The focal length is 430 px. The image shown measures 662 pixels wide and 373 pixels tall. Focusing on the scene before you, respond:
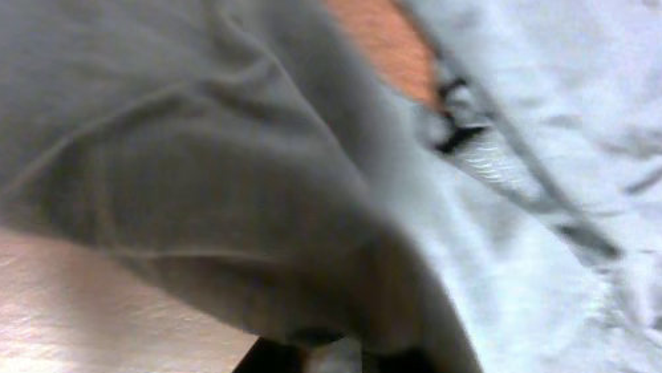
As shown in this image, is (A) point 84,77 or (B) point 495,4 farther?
(B) point 495,4

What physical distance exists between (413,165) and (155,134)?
10.6 centimetres

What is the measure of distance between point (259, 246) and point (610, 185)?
200 mm

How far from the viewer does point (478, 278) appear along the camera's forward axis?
19.8cm

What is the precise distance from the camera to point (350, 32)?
183 mm

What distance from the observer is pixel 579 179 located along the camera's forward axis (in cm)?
22.7

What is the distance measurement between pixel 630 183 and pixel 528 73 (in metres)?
0.09

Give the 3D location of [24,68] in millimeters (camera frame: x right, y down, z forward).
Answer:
(-99, -38, 137)

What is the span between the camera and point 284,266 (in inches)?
6.01

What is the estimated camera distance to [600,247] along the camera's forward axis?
23.2 centimetres

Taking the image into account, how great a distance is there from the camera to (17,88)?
0.446 feet

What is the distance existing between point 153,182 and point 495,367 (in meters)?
0.17

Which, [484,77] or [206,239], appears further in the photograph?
[484,77]

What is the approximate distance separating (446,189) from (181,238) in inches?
4.59

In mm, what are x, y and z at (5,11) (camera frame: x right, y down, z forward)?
(-105, -57, 138)

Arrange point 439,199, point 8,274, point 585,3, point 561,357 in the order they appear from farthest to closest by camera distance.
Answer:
point 585,3 > point 561,357 > point 439,199 > point 8,274

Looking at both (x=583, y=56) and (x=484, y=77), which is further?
(x=583, y=56)

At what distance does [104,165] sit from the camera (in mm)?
141

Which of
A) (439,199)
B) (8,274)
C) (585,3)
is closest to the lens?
(8,274)

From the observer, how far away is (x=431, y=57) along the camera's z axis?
0.651 feet

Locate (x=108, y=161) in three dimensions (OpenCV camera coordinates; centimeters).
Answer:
(-7.3, -0.8, 14.1)

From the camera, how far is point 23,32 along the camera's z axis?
5.45 inches

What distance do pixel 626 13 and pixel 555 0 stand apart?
0.06 metres
